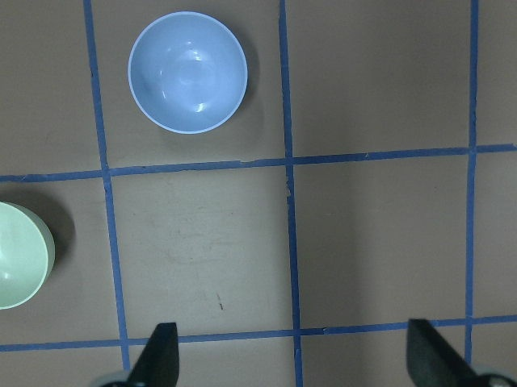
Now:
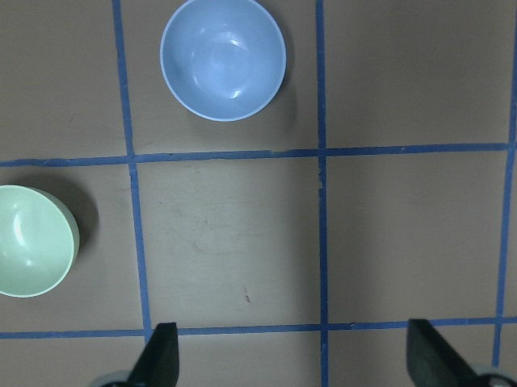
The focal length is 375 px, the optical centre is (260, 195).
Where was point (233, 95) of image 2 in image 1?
[200, 109]
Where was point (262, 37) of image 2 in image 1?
[226, 54]
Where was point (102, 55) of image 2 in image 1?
[75, 74]
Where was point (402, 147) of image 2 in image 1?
[365, 155]
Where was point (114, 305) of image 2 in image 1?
[91, 316]
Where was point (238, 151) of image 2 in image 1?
[208, 162]
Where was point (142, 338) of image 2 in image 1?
[119, 348]
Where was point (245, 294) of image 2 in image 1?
[220, 302]
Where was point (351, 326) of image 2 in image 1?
[325, 331]
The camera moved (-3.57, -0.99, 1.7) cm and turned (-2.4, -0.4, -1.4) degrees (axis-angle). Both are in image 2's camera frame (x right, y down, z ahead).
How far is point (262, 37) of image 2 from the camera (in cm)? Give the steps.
Match in image 1: (226, 54)
Lens distortion: small
Corrected for the turn = (226, 54) rotated by (2.4, 0.4, 1.4) degrees = (232, 35)
Shift in x = 232 − 262 = -30 px
Pixels from centre = 232 − 260 = -28 px
Depth = (focal length × move right − pixels from centre × move ahead) ÷ shift = (375 × (-3.57) − (-28) × 1.7) ÷ (-30) = (-1338.75 − (-47.6)) ÷ (-30) = -1291.15 ÷ (-30) = 43.0 cm
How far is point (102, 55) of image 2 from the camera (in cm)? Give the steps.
Match in image 1: (75, 74)
Lens distortion: small
Corrected for the turn = (75, 74) rotated by (2.4, 0.4, 1.4) degrees = (79, 52)
Shift in x = 79 − 102 = -23 px
Pixels from centre = 79 − 260 = -181 px
Depth = (focal length × move right − pixels from centre × move ahead) ÷ shift = (375 × (-3.57) − (-181) × 1.7) ÷ (-23) = (-1338.75 − (-307.7)) ÷ (-23) = -1031.05 ÷ (-23) = 44.8 cm
